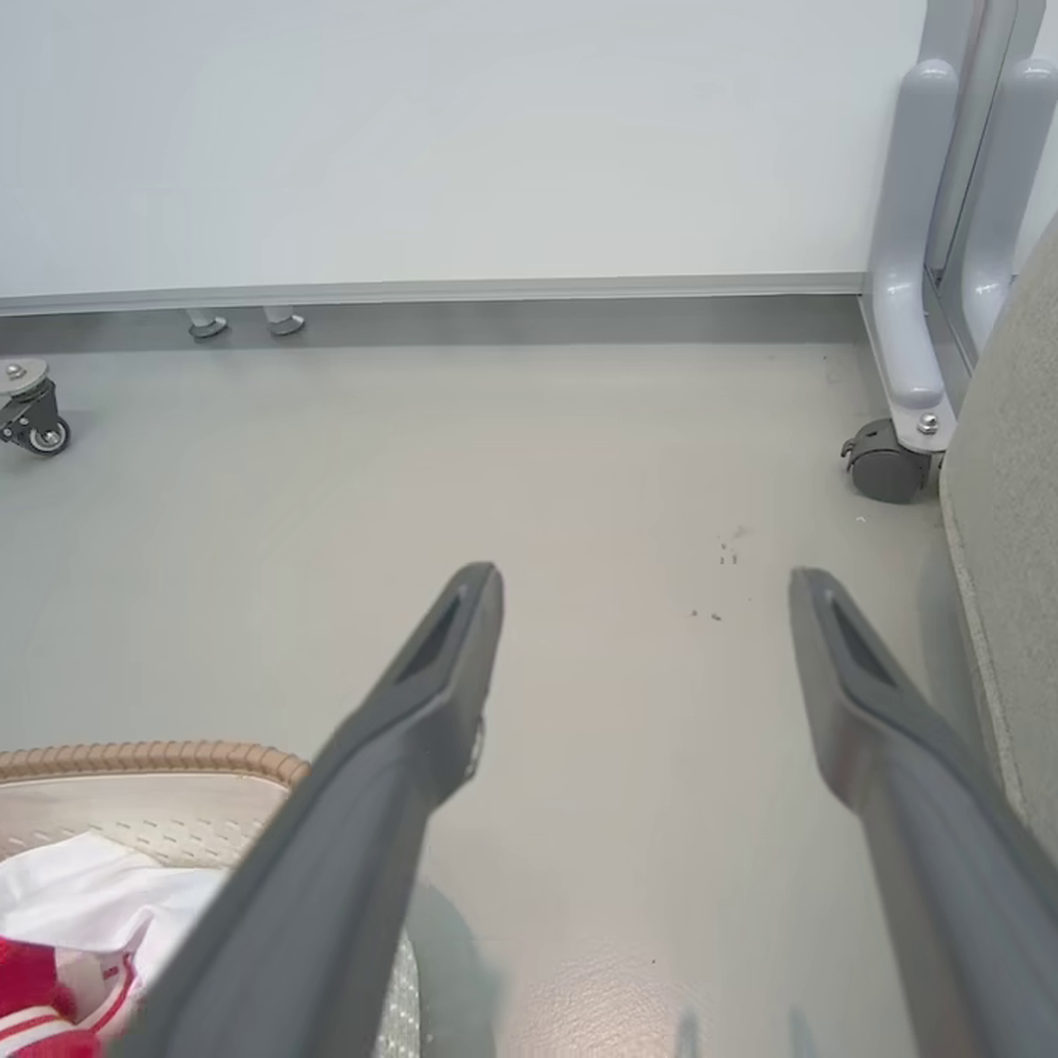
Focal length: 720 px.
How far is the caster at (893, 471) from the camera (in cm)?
50.2
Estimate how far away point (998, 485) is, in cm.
30.7
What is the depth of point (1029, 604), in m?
0.270
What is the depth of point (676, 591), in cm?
49.1
